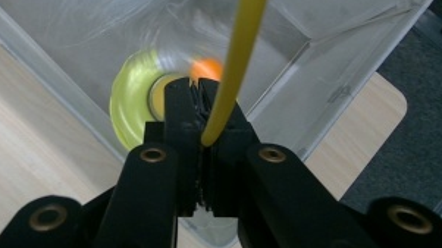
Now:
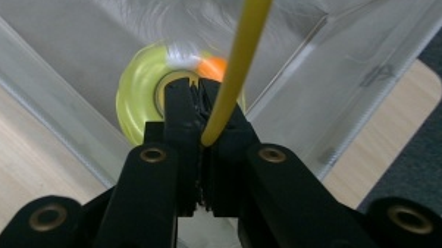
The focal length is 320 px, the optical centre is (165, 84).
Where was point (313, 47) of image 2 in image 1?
[297, 67]
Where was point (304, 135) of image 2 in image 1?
[285, 140]
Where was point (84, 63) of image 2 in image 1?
[100, 77]
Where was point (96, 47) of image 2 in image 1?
[110, 63]
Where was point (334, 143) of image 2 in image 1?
[306, 144]
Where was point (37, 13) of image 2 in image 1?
[60, 32]
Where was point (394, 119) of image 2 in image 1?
[366, 131]
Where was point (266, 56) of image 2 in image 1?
[257, 74]
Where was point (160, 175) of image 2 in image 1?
on the gripper
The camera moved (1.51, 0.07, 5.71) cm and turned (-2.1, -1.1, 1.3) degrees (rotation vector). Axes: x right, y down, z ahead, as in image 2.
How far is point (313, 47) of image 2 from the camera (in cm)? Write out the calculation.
Match in image 1: (297, 67)
Lens distortion: small
Corrected for the turn = (297, 67) rotated by (2.1, 1.1, -1.3) degrees = (304, 52)
Disparity in x = 304 - 313 = -9 px, too small to triangulate
Depth by eye ≈ 36.7 cm
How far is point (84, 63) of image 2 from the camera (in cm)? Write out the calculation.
Match in image 1: (100, 77)
Lens distortion: small
Corrected for the turn = (100, 77) rotated by (2.1, 1.1, -1.3) degrees = (106, 67)
Disparity in x = 106 - 84 = 22 px
Pixels from centre = 106 - 165 = -59 px
Depth = (focal length × move right - pixels from centre × move ahead) / disparity = (320 × 1.51 - (-59) × 5.71) / 22 = (483.2 - (-336.89)) / 22 = 820.09 / 22 = 37.3 cm
